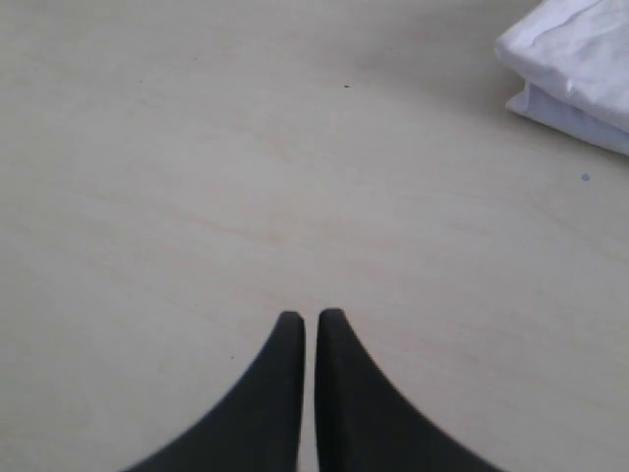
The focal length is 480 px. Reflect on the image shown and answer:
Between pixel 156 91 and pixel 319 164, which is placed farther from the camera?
pixel 156 91

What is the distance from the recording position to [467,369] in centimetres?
23.3

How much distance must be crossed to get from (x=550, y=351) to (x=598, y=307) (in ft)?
0.109

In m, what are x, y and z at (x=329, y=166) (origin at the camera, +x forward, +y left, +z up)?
(0.320, -0.011, 0.033)

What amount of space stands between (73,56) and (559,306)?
451mm

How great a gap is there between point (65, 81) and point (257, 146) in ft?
0.710

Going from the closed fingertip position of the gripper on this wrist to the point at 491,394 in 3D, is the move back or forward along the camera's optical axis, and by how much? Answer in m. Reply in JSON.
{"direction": "forward", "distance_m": 0.105}

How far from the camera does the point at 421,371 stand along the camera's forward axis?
0.777ft

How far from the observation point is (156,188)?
34.2cm

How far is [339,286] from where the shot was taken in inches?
10.68

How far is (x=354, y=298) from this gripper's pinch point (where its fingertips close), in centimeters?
14.8

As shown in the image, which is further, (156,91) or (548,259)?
(156,91)

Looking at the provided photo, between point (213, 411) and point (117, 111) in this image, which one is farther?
point (117, 111)

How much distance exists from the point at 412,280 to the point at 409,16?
0.232 meters

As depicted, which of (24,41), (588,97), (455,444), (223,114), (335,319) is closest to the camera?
(455,444)

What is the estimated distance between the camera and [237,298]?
0.921 ft

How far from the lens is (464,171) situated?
0.296m

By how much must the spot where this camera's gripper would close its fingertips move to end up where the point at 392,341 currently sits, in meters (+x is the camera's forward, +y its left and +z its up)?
(0.128, -0.041, -0.032)

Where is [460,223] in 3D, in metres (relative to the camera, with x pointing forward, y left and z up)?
(0.277, -0.084, -0.004)

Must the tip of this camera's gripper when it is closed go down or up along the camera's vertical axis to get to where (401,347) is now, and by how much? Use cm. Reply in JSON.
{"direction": "down", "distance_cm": 3.5}

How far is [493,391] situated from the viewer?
22.5cm

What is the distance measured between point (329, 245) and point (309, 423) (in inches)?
7.12

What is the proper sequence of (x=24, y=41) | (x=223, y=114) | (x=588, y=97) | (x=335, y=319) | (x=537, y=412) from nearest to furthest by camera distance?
1. (x=335, y=319)
2. (x=537, y=412)
3. (x=588, y=97)
4. (x=223, y=114)
5. (x=24, y=41)

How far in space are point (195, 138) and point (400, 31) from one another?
179 millimetres

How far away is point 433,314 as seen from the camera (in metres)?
0.252

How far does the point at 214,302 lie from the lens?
282 mm

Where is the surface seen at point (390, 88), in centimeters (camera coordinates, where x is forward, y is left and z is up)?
(34.9, -5.6, 9.2)
